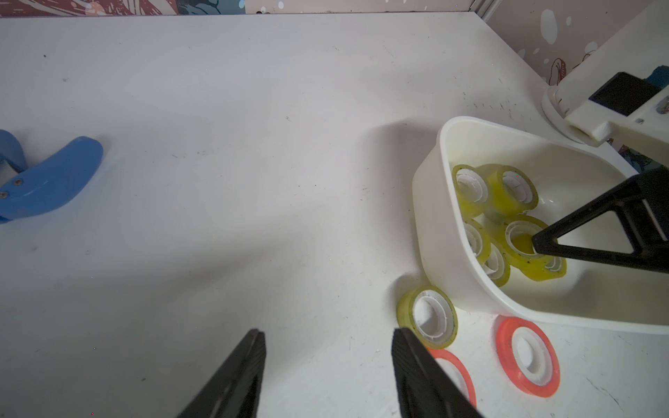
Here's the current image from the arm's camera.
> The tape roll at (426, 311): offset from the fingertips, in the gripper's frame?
right 0.080 metres / down 0.074 metres / forward 0.074 metres
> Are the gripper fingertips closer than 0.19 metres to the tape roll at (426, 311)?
yes
